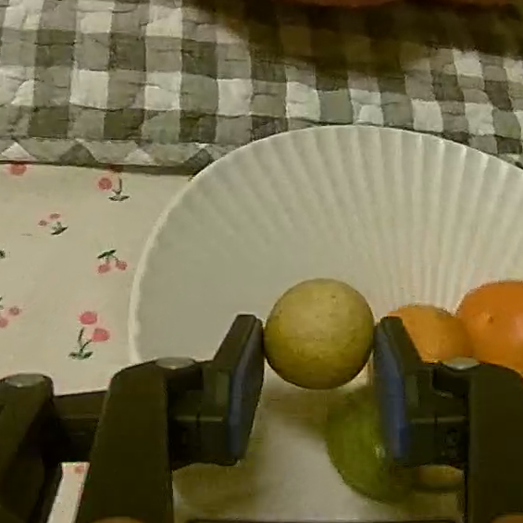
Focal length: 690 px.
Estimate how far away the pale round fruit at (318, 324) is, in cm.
15.2
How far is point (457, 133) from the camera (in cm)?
33.2
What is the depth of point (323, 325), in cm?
14.6
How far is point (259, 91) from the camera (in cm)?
30.2
